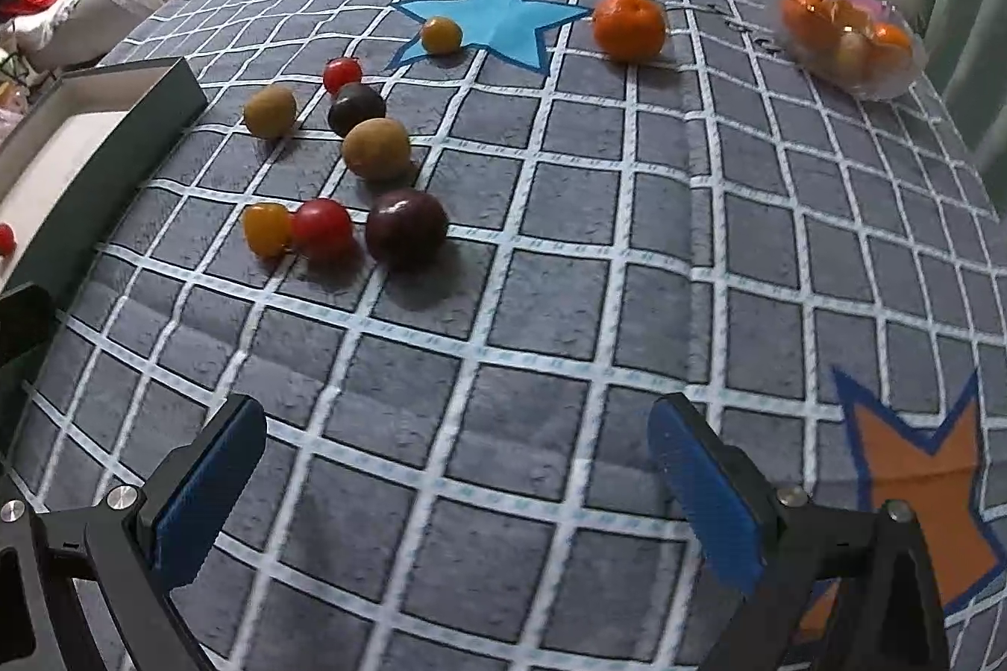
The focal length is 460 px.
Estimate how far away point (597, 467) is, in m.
0.116
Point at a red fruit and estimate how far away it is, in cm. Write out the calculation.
Pixel: (324, 235)
Opposite edges: (320, 198), (323, 260)
Span in the image = √((323 - 320)² + (260 - 198)²) = 62 px
True span ≈ 2.2 cm
Depth = focal length × true span / span in the image = 460 × 2.2 / 62 = 16.3 cm
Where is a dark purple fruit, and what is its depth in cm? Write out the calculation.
Pixel: (406, 221)
Opposite edges: (387, 264), (423, 192)
Span in the image = √((423 - 387)² + (264 - 192)²) = 80 px
True span ≈ 2.7 cm
Depth = focal length × true span / span in the image = 460 × 2.7 / 80 = 15.5 cm
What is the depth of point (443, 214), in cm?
15.2
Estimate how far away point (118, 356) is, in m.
0.154
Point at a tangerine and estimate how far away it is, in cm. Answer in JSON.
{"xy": [626, 23], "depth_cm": 19.1}
